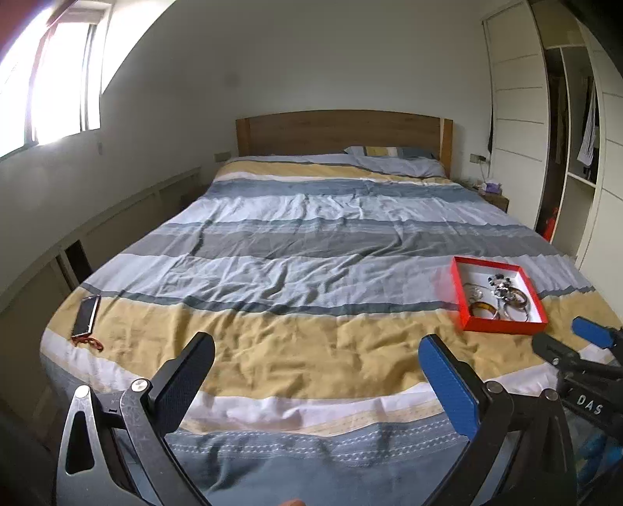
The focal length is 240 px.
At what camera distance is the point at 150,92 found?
107.3 centimetres

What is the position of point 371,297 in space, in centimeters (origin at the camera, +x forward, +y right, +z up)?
(45.8, 10.7, -6.3)

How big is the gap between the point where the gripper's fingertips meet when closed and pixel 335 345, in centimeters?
24.9

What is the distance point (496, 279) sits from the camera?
1.550 ft

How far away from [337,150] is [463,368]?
6.462 ft

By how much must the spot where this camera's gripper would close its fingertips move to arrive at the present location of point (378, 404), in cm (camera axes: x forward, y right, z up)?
(12.0, 7.5, -13.5)

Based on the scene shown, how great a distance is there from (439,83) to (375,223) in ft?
5.828

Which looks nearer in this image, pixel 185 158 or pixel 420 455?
pixel 420 455

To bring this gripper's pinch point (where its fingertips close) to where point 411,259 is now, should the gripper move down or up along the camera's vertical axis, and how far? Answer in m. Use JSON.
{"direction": "up", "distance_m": 0.048}

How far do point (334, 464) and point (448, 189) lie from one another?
1.445 meters

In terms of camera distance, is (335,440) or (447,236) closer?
(335,440)

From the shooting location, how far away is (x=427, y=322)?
383 mm

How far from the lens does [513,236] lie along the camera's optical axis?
66.8 cm

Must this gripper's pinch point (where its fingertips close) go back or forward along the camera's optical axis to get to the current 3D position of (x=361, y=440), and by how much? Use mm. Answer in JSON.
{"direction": "forward", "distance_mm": 81}

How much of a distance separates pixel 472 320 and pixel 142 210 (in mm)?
1826

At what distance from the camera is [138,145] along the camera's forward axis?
1.141m

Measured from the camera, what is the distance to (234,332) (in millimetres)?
388

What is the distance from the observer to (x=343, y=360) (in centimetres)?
32.7

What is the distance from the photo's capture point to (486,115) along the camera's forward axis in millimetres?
1473

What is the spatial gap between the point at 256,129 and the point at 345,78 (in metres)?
0.874

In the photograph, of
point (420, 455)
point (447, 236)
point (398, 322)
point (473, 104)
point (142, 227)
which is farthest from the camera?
point (473, 104)

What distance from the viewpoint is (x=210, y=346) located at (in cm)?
10.2

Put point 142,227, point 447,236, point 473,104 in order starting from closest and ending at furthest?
point 447,236 → point 142,227 → point 473,104

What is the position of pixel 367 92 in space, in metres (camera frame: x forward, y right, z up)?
(1.565, 0.416, 1.409)

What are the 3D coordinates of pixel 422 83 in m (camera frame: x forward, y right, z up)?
(1.452, 0.894, 1.532)

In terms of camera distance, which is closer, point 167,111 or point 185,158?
point 167,111

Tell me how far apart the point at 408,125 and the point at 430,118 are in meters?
0.216
